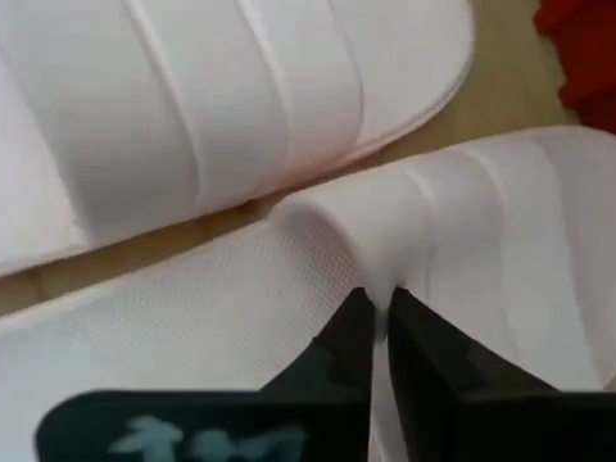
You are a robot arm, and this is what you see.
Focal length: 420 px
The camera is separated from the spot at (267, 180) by 12.9 cm.
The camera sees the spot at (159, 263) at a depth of 12.5 cm.
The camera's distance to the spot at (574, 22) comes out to 16.8 cm.
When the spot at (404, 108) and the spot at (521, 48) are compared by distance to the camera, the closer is the spot at (404, 108).
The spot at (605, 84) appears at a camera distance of 16.2 cm.
